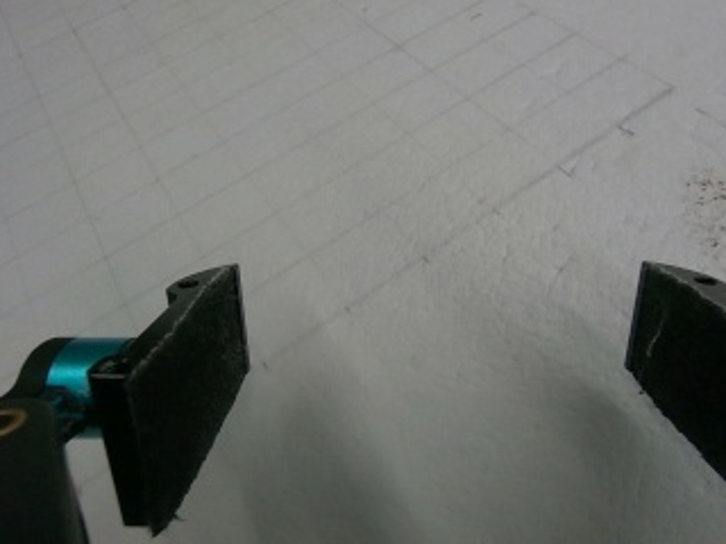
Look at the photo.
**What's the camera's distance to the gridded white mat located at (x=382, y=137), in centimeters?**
15.3 cm

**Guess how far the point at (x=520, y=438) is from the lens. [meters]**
0.100 m

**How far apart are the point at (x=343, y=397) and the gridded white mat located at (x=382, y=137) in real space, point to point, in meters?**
0.083 m

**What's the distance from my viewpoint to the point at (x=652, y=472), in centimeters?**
9.2 cm

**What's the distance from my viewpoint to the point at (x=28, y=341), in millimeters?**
135 mm

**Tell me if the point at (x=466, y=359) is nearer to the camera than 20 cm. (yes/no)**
Yes

